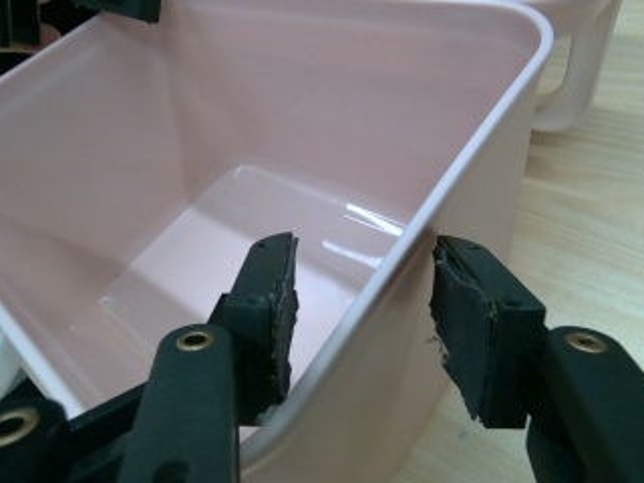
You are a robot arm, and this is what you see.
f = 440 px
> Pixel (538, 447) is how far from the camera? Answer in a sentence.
The depth of pixel (538, 447) is 68 mm.
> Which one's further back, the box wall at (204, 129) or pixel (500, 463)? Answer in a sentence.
In terms of distance to the camera, between the box wall at (204, 129) and pixel (500, 463) the larger belongs to the box wall at (204, 129).
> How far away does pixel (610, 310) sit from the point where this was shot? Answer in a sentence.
Along the camera's viewing axis, pixel (610, 310) is 193 mm out.
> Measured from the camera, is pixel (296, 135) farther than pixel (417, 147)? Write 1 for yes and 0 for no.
1
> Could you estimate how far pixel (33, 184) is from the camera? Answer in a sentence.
As far as I can tell, pixel (33, 184) is 228 mm from the camera.
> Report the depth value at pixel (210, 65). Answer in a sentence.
From the viewpoint of this photo, pixel (210, 65) is 264 mm away.
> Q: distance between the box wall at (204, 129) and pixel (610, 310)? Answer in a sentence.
The box wall at (204, 129) and pixel (610, 310) sit about 252 mm from each other.
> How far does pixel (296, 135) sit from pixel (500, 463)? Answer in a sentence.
The distance from pixel (500, 463) to pixel (296, 135) is 198 mm.
